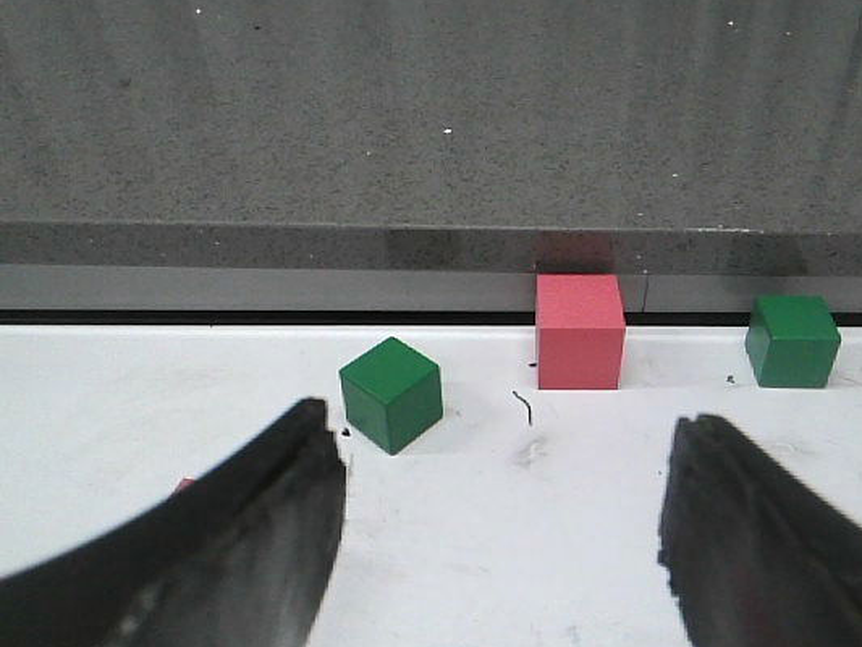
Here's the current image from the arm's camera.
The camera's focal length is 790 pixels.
In the real world, how wide is the pink cube @ [579, 314]?
That'd be about 0.058 m.

What does the pink cube @ [579, 314] measure lengthwise?
0.082 m, roughly.

What's the range from the camera to the pink cube @ [579, 314]?
The camera is 0.547 m from the pink cube @ [579, 314].

